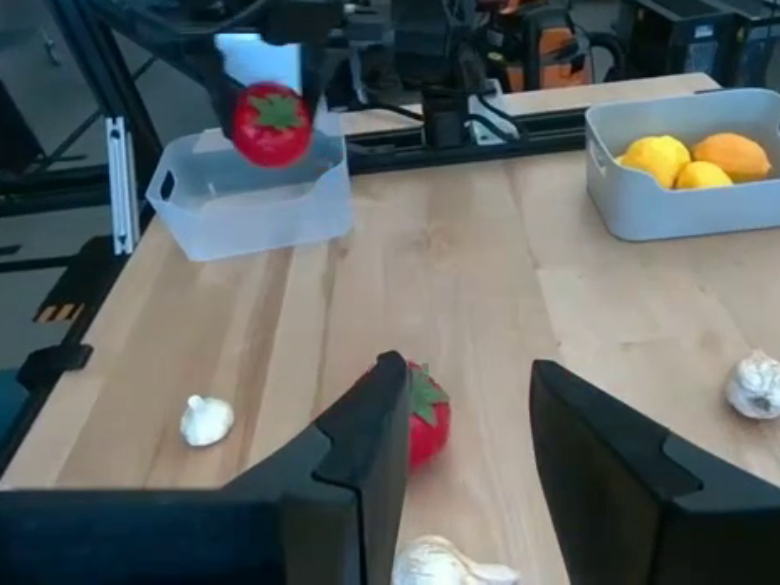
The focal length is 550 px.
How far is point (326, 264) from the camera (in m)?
0.54
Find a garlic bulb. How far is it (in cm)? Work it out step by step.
Location: (764, 385)
Opposite edges: (746, 416), (779, 361)
Size in pixels = sqrt((779 - 746)^2 + (416 - 361)^2) = 64 px
Physical size ≈ 4.1 cm
Distance from the camera = focal length * physical size / size in pixels = 550 * 4.1 / 64 = 35.2 cm
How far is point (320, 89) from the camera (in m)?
0.44
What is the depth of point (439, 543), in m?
0.29
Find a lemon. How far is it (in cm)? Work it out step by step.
Location: (700, 175)
Opposite edges: (677, 176), (726, 173)
Size in pixels = sqrt((726 - 677)^2 + (176 - 173)^2) = 49 px
Physical size ≈ 4.4 cm
Distance from the camera = focal length * physical size / size in pixels = 550 * 4.4 / 49 = 49.4 cm
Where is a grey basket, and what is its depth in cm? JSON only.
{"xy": [648, 212], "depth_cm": 48.8}
